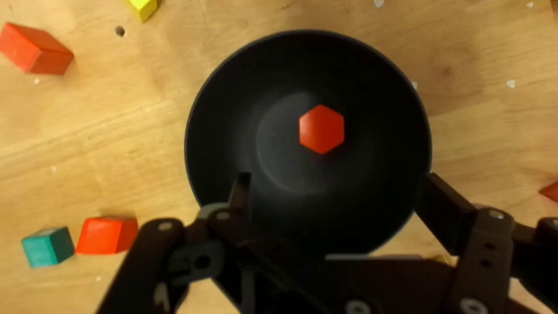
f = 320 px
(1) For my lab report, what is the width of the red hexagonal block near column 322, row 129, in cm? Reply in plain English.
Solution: The width across the red hexagonal block near column 322, row 129 works out to 3.4 centimetres.
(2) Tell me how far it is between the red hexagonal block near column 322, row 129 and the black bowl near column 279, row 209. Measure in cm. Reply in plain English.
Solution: The Euclidean distance from the red hexagonal block near column 322, row 129 to the black bowl near column 279, row 209 measures 8.6 centimetres.
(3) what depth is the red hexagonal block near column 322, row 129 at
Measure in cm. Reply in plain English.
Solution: The distance from the camera to the red hexagonal block near column 322, row 129 is 24.6 centimetres.
